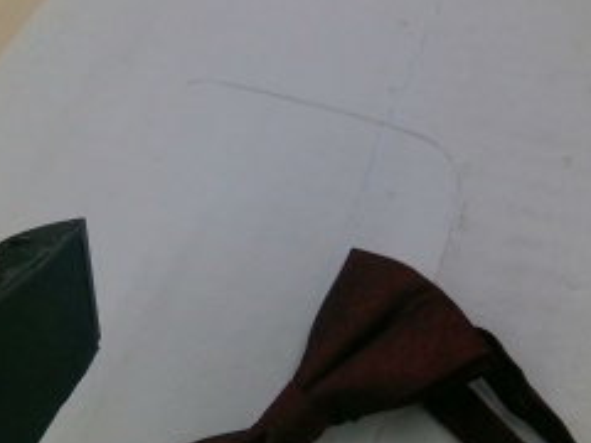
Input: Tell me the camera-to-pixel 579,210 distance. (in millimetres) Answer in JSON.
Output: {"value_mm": 191}
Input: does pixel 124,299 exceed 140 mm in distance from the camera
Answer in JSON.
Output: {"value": true}
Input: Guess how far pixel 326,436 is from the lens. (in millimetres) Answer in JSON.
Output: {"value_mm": 173}
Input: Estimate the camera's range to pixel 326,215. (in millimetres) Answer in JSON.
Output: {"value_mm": 206}
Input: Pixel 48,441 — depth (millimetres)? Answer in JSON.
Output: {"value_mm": 186}
